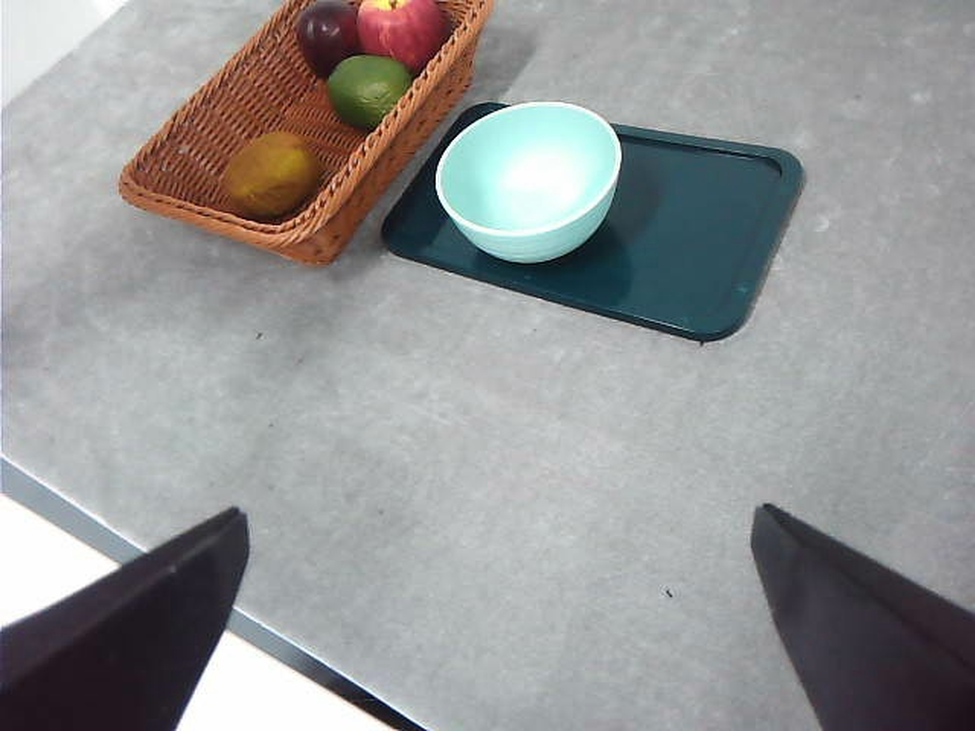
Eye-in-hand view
The three-part move needed to put the fingertips on the bowl seen at [527, 177] is 0.020 m right, 0.018 m up and 0.404 m forward.
The left-right offset of the golden fruit seen at [273, 171] with respect to the end effector is 0.164 m left.
Looking down the gripper's axis, the fingertips are behind the golden fruit seen at [273, 171] by 0.414 m.
